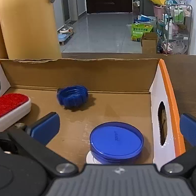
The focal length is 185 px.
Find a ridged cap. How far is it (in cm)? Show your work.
Position in the image: (73, 95)
Opposite edges: (57, 100), (88, 95)
Span in pixels = √((88 − 57)² + (100 − 95)²) = 31 px
True span ≈ 5.2 cm
Depth = focal length × true span ÷ span in pixels = 185 × 5.2 ÷ 31 = 31.0 cm
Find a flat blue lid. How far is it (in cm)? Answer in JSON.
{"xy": [116, 139], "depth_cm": 20.9}
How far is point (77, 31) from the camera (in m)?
3.304
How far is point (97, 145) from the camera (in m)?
0.198
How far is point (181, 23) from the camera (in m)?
1.718
